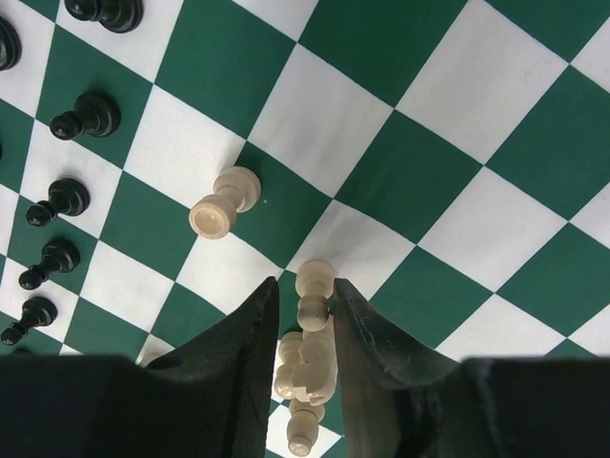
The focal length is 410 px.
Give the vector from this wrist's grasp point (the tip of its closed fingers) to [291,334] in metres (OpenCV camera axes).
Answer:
(-0.007, 0.026, 0.032)

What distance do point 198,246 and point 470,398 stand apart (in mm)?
149

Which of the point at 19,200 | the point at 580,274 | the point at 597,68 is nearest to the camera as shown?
the point at 597,68

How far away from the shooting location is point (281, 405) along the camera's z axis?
20.7 centimetres

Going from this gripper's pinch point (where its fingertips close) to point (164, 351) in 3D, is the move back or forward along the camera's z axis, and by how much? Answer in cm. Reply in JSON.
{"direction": "forward", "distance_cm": 5.2}

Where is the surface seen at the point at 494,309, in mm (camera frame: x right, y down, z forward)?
(75, 32, 161)

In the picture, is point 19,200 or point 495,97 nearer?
point 495,97

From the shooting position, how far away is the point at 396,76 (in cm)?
12.9

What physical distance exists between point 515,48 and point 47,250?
0.628 ft

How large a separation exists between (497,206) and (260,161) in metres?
0.085

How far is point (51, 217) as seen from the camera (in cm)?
15.3

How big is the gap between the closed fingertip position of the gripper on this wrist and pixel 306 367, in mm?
32

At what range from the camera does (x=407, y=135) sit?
0.447 ft

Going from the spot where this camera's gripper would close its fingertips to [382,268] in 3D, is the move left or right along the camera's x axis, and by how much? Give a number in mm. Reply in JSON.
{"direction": "right", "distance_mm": 30}

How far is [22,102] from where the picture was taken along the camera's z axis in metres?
0.153

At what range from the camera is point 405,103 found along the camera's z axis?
5.19 inches

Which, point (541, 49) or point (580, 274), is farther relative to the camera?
point (580, 274)

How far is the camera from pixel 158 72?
0.460 ft

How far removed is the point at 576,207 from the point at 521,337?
0.058 metres

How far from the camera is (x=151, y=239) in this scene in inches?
6.78

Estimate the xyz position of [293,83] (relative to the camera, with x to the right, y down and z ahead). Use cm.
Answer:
(-0.4, -4.7, 13.5)

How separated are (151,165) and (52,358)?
5.22 inches

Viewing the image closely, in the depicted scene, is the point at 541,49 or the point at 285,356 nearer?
the point at 541,49

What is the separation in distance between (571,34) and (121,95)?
0.144m

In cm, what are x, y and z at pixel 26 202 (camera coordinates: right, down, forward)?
(-11.8, -1.1, 17.4)

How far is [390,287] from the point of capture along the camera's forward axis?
164 millimetres

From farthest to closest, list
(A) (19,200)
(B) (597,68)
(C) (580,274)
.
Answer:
(A) (19,200) > (C) (580,274) > (B) (597,68)
